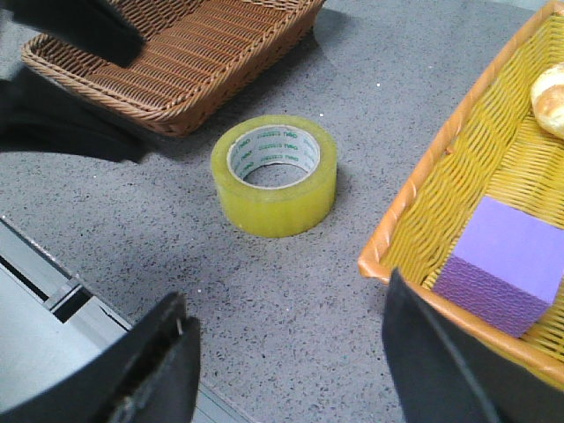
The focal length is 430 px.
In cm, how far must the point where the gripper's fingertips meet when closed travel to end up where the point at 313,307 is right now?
22.4

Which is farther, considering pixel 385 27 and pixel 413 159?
pixel 385 27

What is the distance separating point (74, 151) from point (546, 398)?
0.678ft

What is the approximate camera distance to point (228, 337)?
323 mm

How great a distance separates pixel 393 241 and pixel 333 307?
0.251ft

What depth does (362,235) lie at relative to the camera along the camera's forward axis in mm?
375

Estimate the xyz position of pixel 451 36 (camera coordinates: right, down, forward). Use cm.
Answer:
(22.6, -21.6, 57.3)

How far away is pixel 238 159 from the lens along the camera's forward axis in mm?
406

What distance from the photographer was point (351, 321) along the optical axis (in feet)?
1.06

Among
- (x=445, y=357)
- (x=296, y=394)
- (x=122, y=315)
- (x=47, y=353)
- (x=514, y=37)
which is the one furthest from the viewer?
(x=47, y=353)

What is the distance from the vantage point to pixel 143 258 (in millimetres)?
374

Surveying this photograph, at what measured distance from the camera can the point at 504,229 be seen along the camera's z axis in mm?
282

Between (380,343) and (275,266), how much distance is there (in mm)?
102

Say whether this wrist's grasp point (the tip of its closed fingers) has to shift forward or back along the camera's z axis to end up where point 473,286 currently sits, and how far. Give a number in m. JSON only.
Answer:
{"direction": "forward", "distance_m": 0.159}

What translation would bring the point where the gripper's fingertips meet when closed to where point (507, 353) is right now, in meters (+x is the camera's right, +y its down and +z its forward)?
(0.120, 0.051, 0.121)

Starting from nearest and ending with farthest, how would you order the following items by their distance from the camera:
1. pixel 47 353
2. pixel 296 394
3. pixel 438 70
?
pixel 296 394 → pixel 438 70 → pixel 47 353

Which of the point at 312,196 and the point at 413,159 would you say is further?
the point at 413,159

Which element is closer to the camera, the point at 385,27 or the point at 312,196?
the point at 312,196

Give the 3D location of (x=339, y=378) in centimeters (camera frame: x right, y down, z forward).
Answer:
(4.1, 12.1, 29.8)

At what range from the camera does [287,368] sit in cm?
30.5

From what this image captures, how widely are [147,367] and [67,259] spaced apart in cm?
33.7

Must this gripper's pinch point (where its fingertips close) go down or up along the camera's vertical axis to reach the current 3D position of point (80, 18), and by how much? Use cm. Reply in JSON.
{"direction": "up", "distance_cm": 13.4}

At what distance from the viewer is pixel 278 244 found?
14.77 inches

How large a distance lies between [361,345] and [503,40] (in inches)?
17.86

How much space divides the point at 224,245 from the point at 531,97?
1.080 ft

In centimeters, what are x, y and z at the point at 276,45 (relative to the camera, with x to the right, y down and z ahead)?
(-0.3, -17.7, 49.5)

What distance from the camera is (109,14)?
250 millimetres
